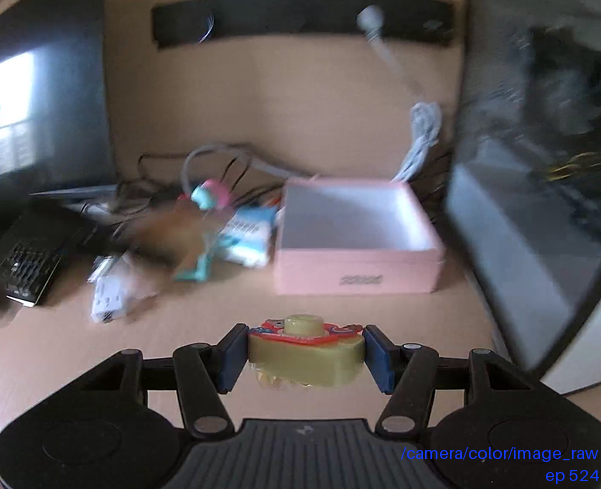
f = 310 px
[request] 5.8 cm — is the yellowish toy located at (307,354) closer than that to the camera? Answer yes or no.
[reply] no
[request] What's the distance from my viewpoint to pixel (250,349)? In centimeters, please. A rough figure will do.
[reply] I'd estimate 12 cm.
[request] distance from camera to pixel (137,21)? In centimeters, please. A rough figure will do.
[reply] Depth: 44 cm.
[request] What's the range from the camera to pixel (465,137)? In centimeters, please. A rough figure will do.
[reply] The depth is 45 cm.
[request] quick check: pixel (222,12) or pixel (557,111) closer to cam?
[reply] pixel (557,111)
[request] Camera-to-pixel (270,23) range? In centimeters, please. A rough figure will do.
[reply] Its depth is about 44 cm.
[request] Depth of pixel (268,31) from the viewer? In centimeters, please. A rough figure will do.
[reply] 45 cm.
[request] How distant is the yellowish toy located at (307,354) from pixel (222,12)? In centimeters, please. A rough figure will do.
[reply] It's about 54 cm.
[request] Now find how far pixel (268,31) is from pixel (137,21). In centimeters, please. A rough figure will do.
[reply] About 25 cm, straight-line.
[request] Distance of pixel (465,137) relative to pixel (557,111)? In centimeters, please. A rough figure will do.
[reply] Roughly 24 cm.
